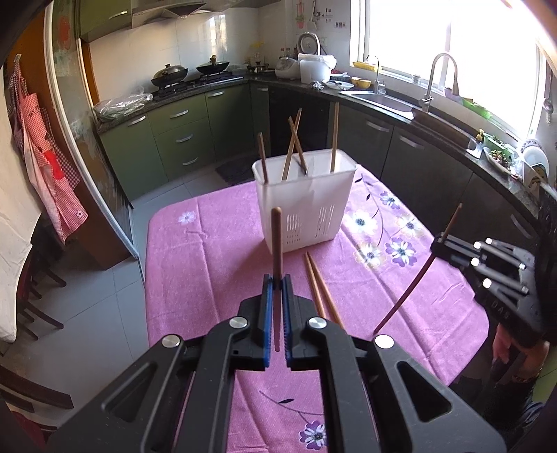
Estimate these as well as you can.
Locate a white slotted utensil holder with one point. It may not be in the frame, in which case answer 'can't see it'.
(306,206)
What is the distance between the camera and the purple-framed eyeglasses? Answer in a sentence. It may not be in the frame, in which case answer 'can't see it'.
can't see it
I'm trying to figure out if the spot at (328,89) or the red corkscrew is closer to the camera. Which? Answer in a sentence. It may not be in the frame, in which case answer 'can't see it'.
can't see it
Guess how far the purple flowered tablecloth seen at (209,244) is from the lens. Tell me briefly. It may not be in the frame, in which case answer 'can't see it'.
About 16.0 inches.
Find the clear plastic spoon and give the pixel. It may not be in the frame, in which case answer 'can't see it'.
can't see it
